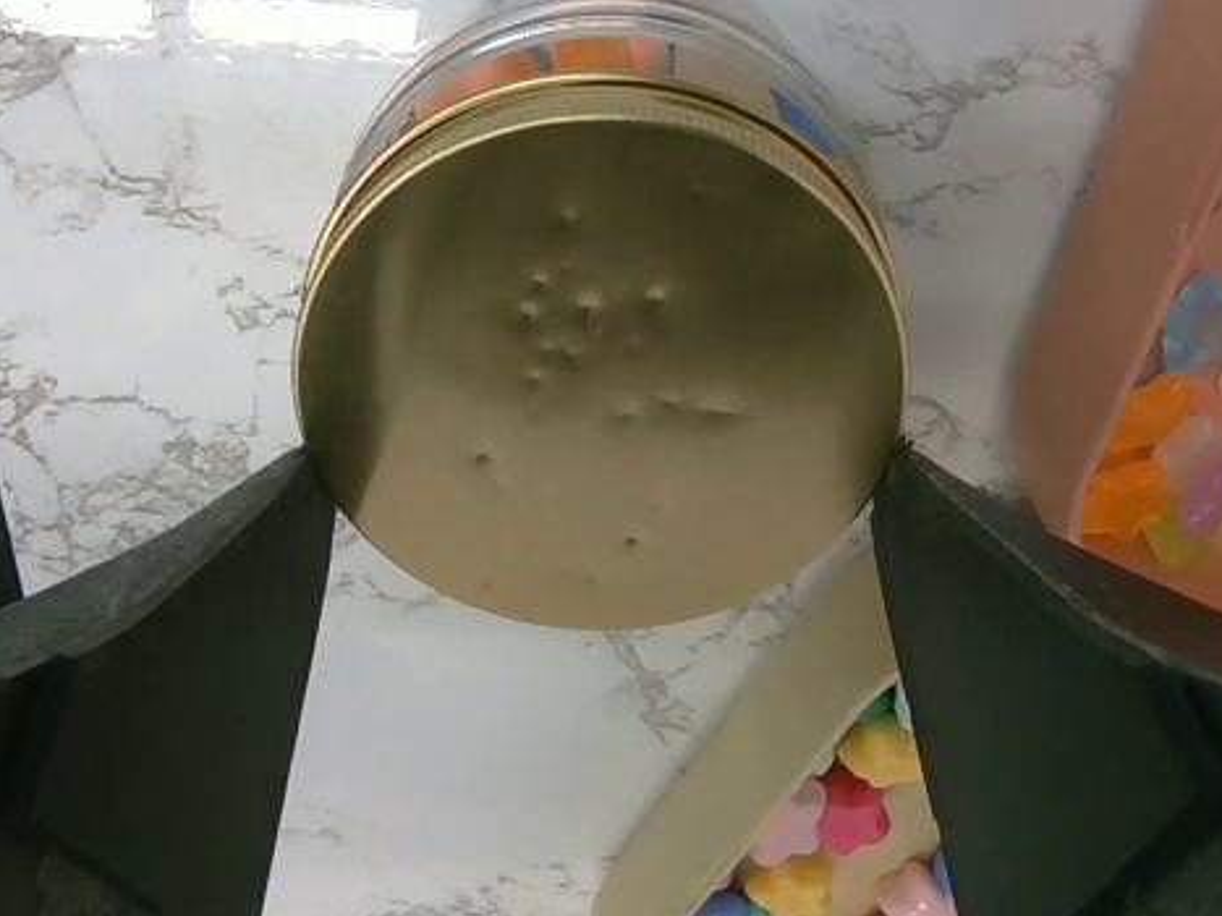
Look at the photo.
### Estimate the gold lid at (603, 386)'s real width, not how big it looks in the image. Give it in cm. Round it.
Best guess: 8 cm.

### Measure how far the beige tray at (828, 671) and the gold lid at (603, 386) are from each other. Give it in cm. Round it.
About 12 cm apart.

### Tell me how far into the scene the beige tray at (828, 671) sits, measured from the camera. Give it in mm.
Roughly 221 mm.

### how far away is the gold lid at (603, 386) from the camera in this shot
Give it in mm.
The camera is 132 mm from the gold lid at (603, 386).

